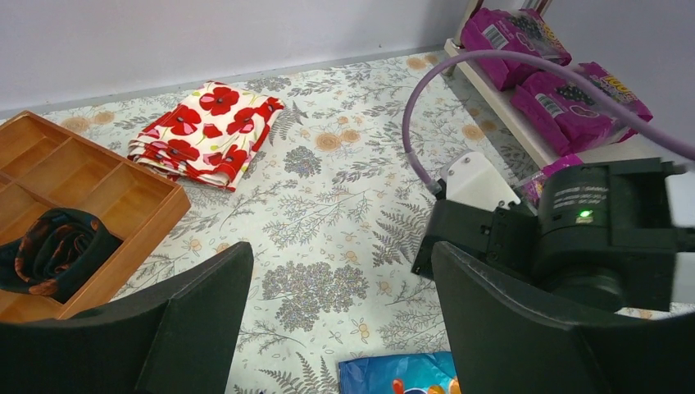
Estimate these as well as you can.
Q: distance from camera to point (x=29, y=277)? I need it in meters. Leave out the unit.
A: 0.352
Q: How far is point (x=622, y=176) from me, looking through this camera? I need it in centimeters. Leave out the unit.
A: 20.0
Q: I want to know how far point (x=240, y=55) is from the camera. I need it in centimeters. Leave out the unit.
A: 62.9
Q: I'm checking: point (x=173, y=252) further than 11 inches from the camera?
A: yes
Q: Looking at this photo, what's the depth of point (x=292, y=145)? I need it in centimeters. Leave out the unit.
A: 56.1
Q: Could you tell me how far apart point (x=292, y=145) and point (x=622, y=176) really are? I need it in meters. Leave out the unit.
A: 0.444
